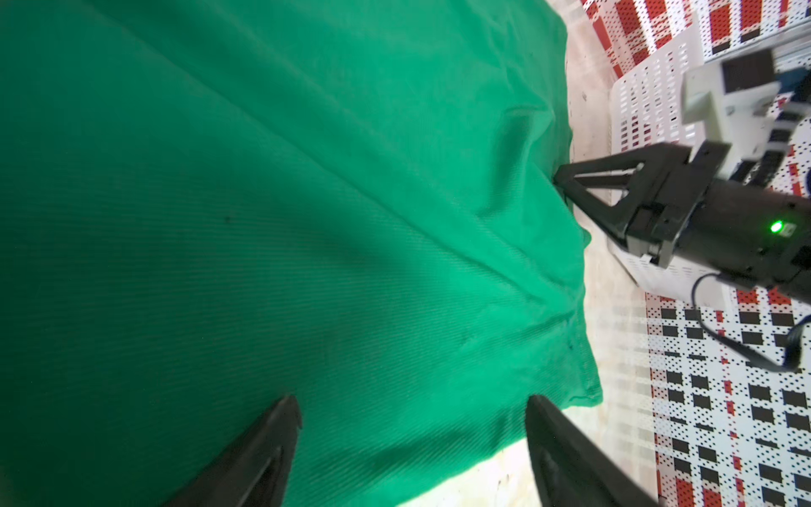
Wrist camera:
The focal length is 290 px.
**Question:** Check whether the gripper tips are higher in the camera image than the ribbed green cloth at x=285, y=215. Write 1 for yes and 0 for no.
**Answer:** 0.

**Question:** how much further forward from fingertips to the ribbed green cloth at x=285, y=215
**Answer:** 3.8 centimeters.

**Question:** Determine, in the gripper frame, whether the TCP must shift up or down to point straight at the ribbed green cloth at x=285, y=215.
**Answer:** Up.

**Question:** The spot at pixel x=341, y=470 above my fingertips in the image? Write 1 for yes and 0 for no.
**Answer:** 0.

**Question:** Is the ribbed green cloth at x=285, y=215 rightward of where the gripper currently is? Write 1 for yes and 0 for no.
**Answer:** 0

